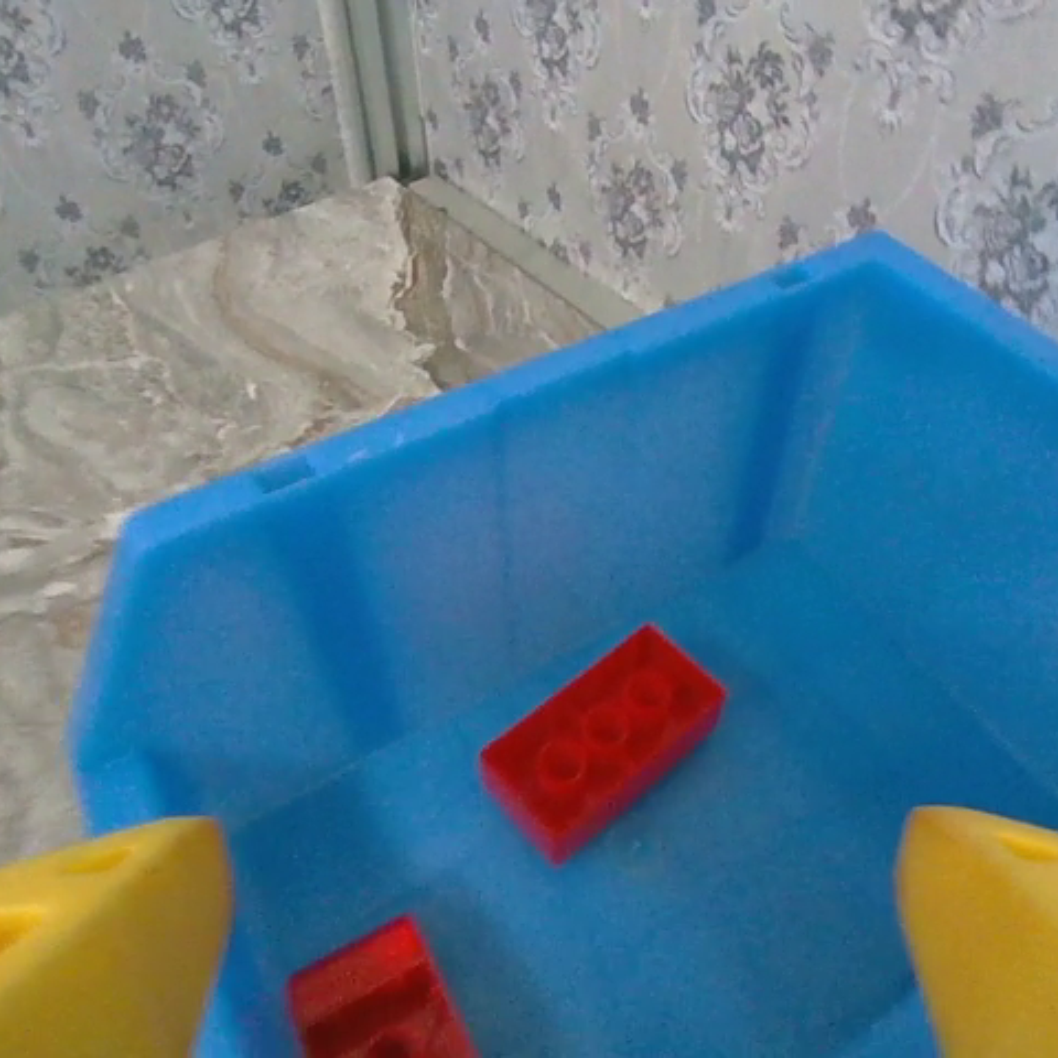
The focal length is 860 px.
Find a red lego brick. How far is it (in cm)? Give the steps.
Position in the image: (594, 748)
Edge pixels: (512, 814), (695, 664)
Size in the image = √((695 − 512)² + (814 − 664)²) = 237 px
Real size ≈ 6.5 cm
Depth = focal length × real size ÷ size in the image = 860 × 6.5 ÷ 237 = 23.6 cm
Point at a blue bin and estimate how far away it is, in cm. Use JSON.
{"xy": [962, 571], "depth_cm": 23.8}
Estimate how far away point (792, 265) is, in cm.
22.4
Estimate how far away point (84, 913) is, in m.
0.069
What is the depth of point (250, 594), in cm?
18.3
